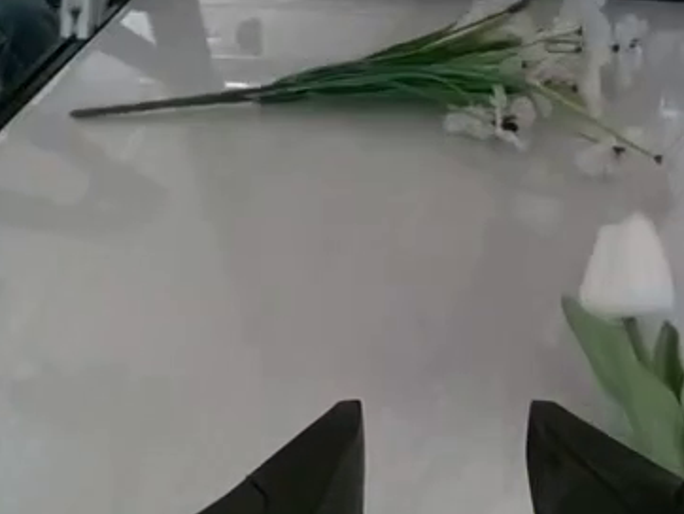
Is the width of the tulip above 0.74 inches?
yep
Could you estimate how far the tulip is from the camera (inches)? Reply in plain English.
The tulip sits about 8.9 inches away.
